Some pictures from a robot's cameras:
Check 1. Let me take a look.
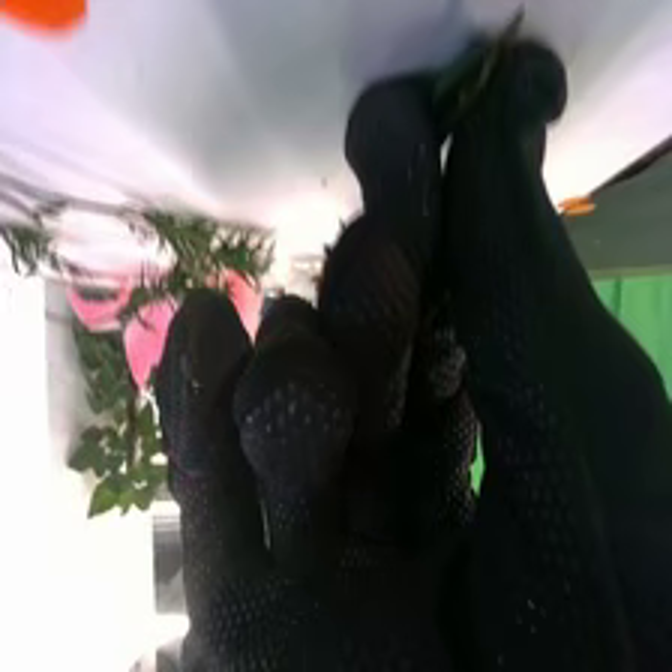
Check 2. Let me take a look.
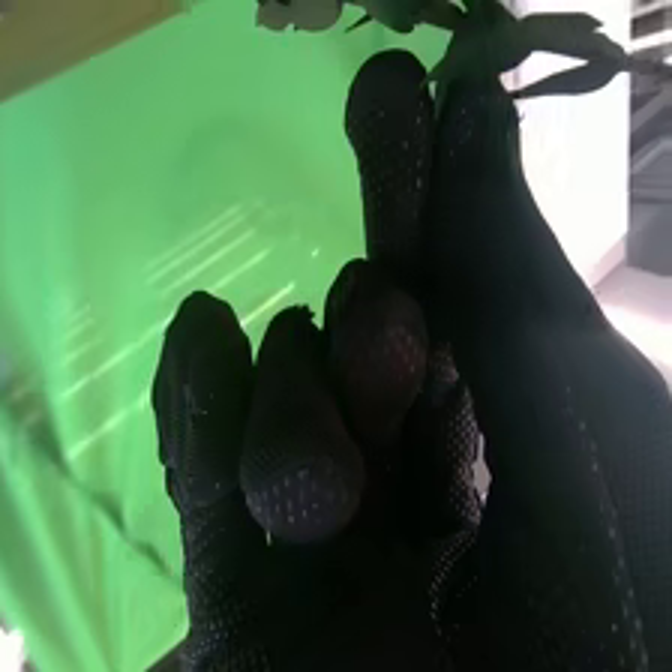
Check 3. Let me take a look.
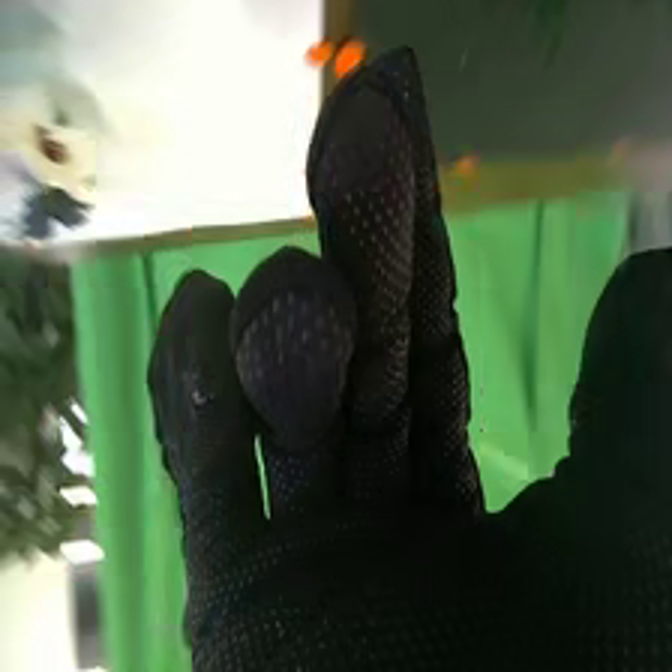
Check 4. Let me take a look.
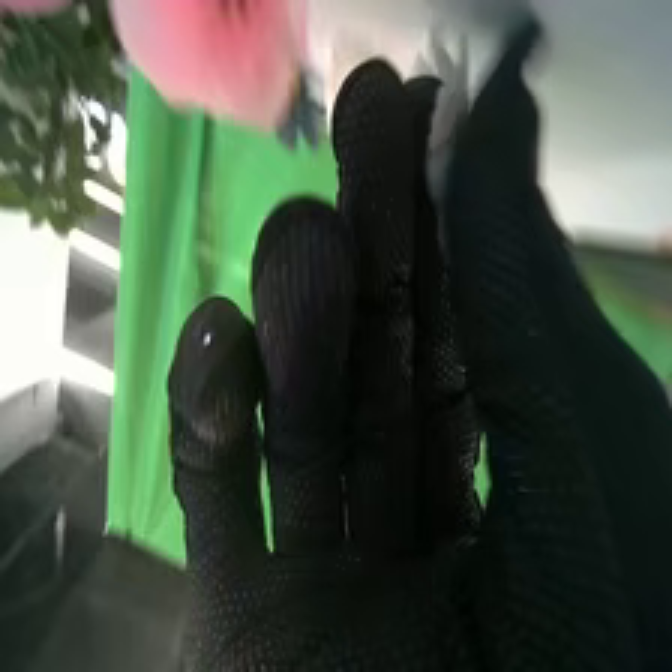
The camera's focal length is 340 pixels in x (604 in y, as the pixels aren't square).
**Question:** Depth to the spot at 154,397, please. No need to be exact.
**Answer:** 1.3 m

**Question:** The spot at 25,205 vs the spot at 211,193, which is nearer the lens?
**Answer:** the spot at 211,193

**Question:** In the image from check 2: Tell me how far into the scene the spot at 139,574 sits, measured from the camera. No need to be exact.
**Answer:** 1.3 m

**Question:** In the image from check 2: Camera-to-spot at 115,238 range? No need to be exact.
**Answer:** 1.0 m

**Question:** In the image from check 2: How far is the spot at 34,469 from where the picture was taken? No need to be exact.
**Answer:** 1.1 m

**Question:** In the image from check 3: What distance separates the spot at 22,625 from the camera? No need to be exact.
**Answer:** 2.7 m

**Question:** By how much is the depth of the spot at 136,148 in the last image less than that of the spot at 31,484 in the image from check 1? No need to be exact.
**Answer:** 1.1 m

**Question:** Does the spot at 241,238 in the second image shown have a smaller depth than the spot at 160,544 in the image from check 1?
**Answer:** yes

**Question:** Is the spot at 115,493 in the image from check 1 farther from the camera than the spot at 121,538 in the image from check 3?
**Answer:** yes

